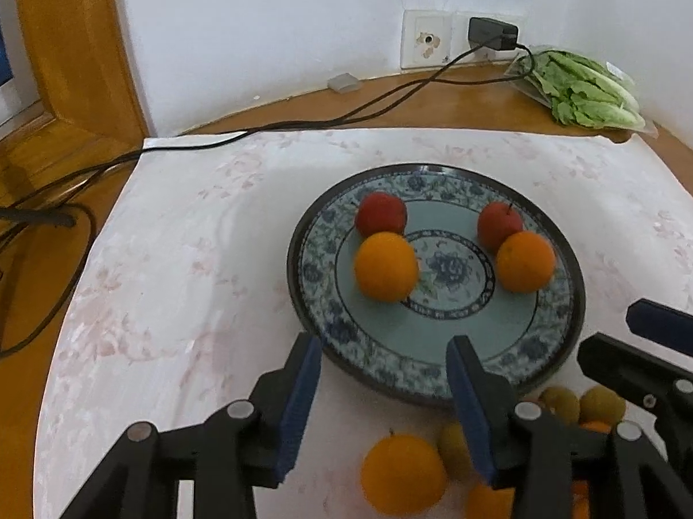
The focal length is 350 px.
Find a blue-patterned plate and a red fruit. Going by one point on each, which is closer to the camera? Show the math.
Blue-patterned plate: pixel (393, 346), depth ≈ 17.2 cm
Red fruit: pixel (381, 211), depth ≈ 20.0 cm
Depths: 17.2 < 20.0
Answer: blue-patterned plate
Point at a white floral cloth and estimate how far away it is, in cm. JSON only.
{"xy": [180, 312], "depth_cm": 17.9}
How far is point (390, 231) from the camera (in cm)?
20.1
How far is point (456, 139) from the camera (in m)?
0.327
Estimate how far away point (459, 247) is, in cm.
22.1
